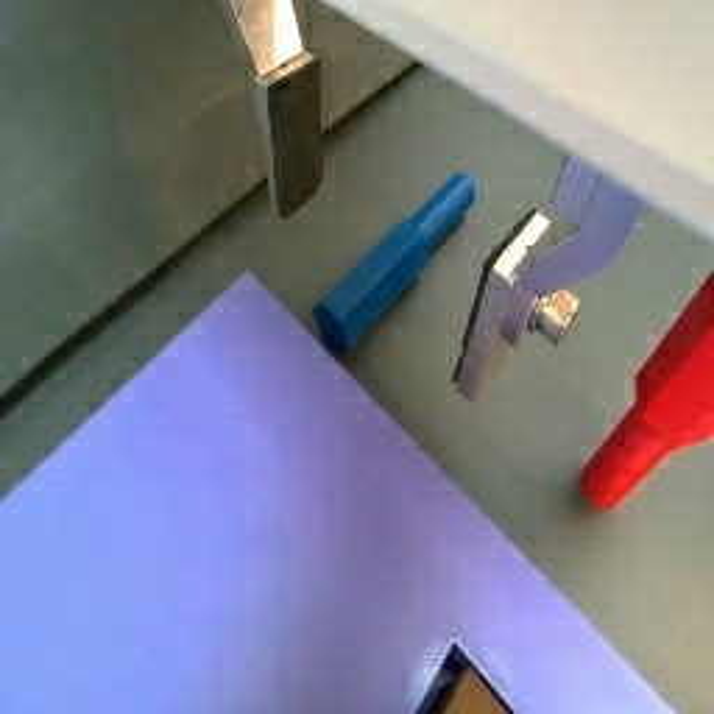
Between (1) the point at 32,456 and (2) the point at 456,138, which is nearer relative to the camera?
(1) the point at 32,456

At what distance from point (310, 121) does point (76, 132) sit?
10.9 centimetres

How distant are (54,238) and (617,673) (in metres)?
0.223

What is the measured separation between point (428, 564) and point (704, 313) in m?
0.084

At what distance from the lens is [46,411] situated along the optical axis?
0.182 meters

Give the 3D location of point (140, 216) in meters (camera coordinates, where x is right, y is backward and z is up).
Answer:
(-0.097, -0.202, 0.050)

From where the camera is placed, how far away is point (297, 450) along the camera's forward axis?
0.116 meters

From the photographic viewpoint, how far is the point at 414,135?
0.268 metres

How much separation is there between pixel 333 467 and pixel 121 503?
5.4 cm

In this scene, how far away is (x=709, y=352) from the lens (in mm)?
108

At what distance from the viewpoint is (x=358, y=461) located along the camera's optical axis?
0.377 feet

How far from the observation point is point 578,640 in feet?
0.318

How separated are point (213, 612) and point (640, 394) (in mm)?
129

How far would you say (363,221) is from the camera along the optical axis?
0.234 metres

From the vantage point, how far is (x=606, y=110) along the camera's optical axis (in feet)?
0.190

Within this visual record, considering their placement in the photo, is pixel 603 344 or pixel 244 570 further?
pixel 603 344

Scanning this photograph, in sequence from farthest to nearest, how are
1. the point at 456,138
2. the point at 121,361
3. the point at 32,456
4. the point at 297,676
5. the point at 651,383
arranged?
the point at 456,138
the point at 121,361
the point at 32,456
the point at 651,383
the point at 297,676

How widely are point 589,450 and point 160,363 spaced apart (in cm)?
16.3

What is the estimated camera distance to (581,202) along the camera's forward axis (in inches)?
3.67

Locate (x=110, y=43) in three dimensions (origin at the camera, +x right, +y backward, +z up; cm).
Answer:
(-10.6, -19.3, 10.6)

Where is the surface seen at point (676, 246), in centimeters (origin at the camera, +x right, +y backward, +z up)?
(17.3, -22.9, 4.5)

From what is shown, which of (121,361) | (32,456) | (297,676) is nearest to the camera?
(297,676)

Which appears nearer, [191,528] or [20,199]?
[191,528]
